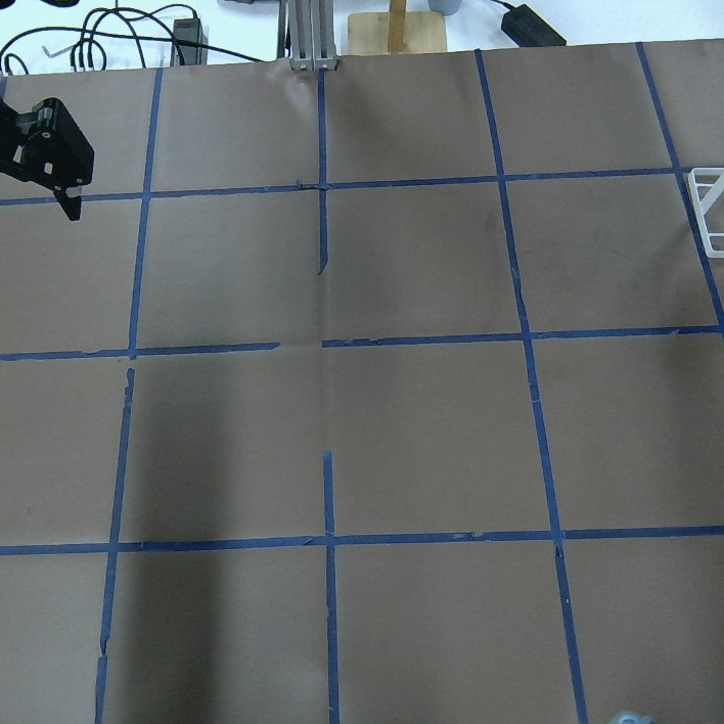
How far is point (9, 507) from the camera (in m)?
0.820
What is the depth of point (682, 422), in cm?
82.5
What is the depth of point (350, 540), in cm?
78.1
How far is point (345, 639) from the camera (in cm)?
74.0
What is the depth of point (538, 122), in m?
1.005
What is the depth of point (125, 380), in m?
0.875
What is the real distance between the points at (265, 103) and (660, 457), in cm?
71.1
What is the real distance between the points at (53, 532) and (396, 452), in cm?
39.8
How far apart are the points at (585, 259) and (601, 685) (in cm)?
49.7
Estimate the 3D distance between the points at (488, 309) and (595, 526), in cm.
28.3
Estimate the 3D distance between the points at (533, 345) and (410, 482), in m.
0.230
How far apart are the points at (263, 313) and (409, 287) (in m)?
0.189
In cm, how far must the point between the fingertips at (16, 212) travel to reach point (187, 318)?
36.6
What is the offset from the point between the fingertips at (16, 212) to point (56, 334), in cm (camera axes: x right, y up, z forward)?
-9.4, -8.5, 35.3
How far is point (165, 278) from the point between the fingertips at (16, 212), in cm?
38.6
